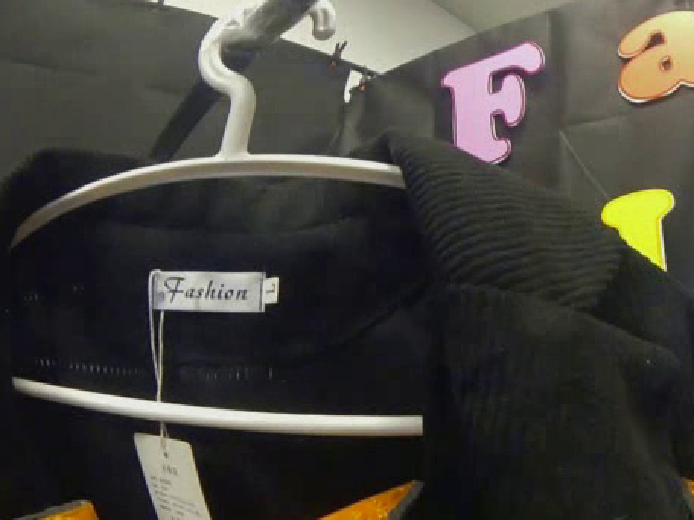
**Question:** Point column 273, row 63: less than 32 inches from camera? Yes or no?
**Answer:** no

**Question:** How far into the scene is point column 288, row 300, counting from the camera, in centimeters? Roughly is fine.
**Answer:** 18 centimeters

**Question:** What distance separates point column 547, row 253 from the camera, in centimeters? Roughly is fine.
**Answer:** 12 centimeters

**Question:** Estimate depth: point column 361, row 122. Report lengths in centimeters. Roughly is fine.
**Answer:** 126 centimeters

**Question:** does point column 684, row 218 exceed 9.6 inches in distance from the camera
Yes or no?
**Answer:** yes

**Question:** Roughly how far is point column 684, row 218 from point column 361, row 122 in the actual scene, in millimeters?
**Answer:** 883 millimeters

